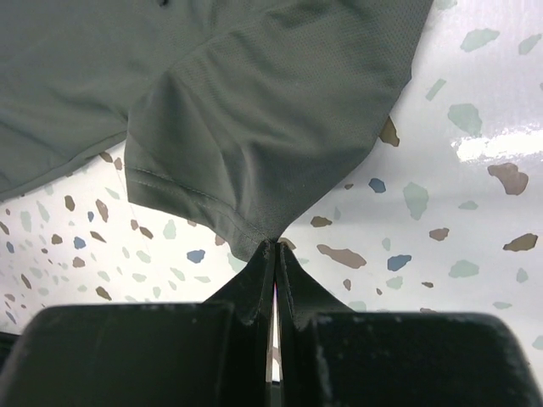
Range to point [335, 234] in m?

0.205

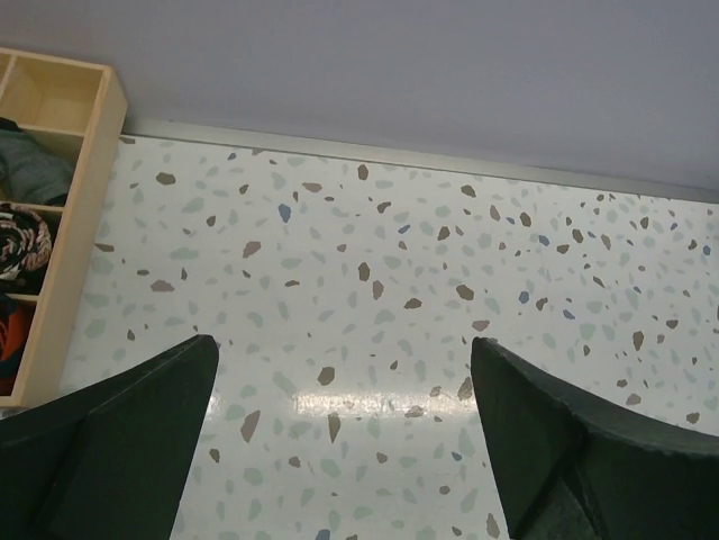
Range to point [35, 505] in m?

0.066

